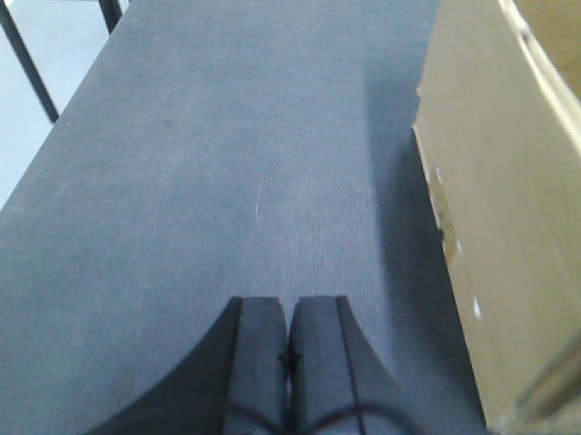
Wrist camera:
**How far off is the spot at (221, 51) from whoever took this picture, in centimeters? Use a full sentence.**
Seen from the camera, the spot at (221, 51) lies at a depth of 59.5cm.

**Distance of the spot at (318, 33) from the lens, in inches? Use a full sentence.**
Measured from the camera, the spot at (318, 33) is 24.4in away.

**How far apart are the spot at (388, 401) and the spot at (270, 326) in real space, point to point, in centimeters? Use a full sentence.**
Between the spot at (388, 401) and the spot at (270, 326), the distance is 2.8cm.

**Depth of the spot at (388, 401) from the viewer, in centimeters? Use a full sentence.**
The spot at (388, 401) sits 6.9cm from the camera.

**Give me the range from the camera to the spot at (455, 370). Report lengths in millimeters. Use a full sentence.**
The range from the camera to the spot at (455, 370) is 313mm.

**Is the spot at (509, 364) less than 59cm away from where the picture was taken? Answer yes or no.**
Yes

